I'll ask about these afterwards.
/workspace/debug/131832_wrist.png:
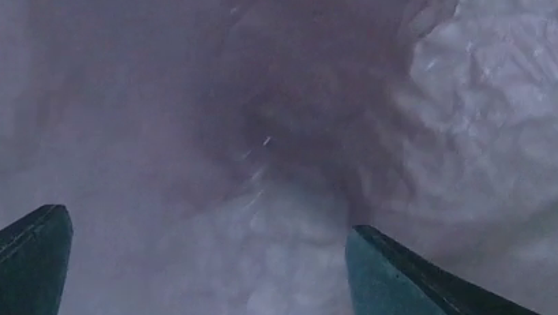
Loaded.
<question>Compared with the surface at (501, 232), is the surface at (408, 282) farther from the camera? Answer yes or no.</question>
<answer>No</answer>
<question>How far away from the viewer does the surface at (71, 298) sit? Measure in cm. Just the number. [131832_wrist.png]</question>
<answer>21.6</answer>
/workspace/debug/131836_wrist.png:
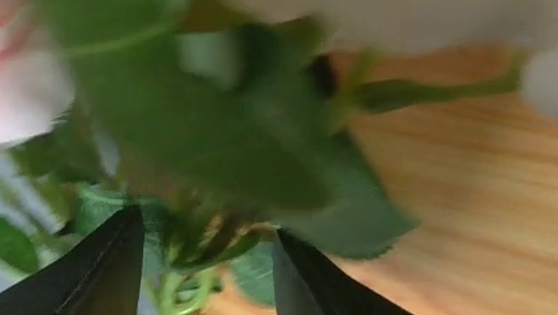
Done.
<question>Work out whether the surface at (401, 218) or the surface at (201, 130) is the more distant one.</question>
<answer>surface at (401, 218)</answer>
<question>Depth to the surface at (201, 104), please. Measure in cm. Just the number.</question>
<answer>9.7</answer>
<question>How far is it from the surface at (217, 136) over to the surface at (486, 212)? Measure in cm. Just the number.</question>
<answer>5.4</answer>
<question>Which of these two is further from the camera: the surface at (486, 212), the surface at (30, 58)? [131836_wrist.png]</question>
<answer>surface at (486, 212)</answer>
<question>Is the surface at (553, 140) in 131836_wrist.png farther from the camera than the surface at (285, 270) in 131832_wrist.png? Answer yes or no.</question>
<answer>No</answer>
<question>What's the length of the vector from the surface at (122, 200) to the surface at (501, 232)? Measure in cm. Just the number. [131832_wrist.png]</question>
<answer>12.4</answer>
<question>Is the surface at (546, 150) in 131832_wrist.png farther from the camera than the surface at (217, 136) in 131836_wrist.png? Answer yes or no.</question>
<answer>Yes</answer>
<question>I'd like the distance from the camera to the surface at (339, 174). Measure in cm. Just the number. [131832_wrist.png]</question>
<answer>18.6</answer>
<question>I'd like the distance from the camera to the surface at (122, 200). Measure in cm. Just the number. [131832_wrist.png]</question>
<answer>19.9</answer>
